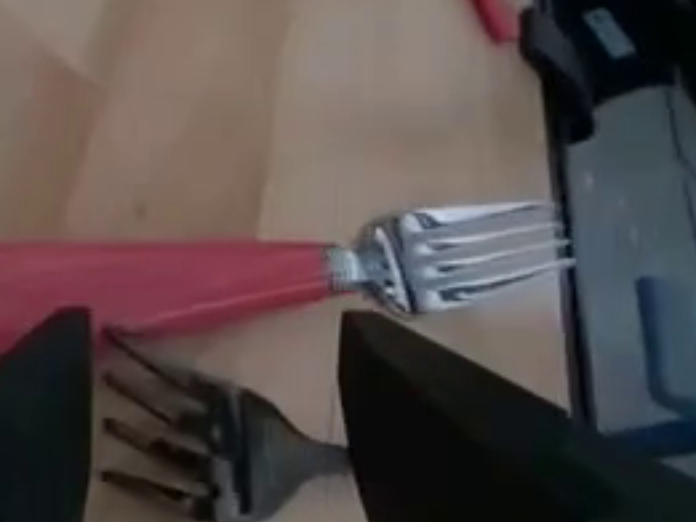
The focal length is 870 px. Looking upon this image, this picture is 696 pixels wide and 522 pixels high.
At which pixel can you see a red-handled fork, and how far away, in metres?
(177, 278), 0.151 metres

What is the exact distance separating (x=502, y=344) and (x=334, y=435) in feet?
0.31

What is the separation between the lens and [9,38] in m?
0.14

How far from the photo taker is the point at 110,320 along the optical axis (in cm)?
13.8

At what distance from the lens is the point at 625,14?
578 mm

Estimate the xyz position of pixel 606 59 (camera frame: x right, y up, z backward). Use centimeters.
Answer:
(16.4, 13.3, -60.5)

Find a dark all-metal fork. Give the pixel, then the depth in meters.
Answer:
(190,448), 0.149 meters

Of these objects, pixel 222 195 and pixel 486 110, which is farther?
pixel 486 110

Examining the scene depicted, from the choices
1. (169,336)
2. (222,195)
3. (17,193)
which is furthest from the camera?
(222,195)

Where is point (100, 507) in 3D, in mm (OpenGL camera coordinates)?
(-39, -39, -134)

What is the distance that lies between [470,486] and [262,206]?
12.0 centimetres

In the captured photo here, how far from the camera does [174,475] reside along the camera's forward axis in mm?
146

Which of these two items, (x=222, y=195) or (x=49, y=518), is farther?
(x=222, y=195)

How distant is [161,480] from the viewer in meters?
0.14

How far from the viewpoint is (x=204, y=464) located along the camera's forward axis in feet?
0.49

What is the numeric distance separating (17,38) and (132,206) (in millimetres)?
37

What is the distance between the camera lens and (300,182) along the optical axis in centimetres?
20.5

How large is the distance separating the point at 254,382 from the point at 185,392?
24mm

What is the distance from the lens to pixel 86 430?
90mm
